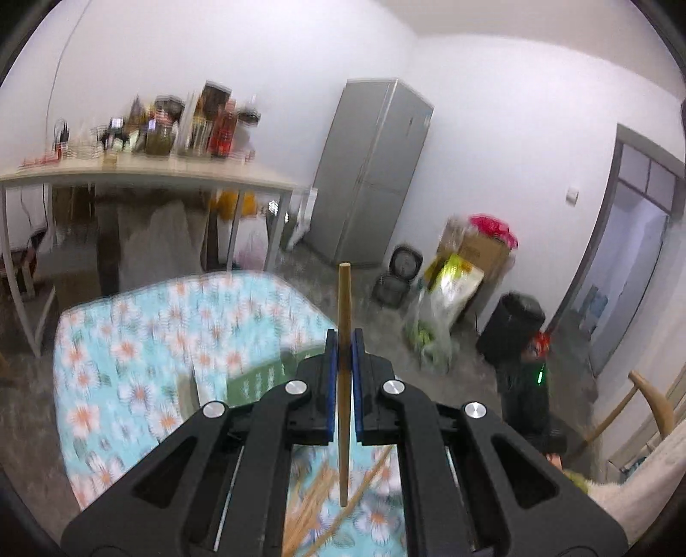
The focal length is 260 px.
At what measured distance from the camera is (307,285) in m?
1.819

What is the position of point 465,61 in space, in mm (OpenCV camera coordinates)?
(1198, -2091, 1767)

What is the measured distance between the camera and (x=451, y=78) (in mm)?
1912

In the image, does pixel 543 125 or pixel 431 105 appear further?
pixel 431 105

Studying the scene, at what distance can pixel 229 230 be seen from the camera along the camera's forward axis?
1.559 metres

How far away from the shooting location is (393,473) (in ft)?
0.970

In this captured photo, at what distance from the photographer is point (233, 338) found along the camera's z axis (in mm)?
451

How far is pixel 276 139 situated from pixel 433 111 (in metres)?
1.515

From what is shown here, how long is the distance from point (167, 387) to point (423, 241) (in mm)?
2319

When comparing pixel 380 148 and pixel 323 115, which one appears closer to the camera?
pixel 380 148

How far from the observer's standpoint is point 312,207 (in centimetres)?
224.2

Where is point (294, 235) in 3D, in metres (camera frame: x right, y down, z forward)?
(-0.440, -0.321, 2.275)

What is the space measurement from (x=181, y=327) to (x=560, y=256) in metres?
2.176

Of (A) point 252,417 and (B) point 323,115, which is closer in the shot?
(A) point 252,417

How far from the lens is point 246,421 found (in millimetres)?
67

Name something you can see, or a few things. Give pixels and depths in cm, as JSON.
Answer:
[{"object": "spare chopsticks", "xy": [317, 492], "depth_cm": 24.4}, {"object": "flowered tablecloth", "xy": [128, 342], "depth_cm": 32.8}, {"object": "green basket", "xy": [257, 377], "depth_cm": 25.9}]

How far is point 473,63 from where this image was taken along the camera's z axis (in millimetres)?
1716

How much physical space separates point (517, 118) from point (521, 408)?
92.09 inches
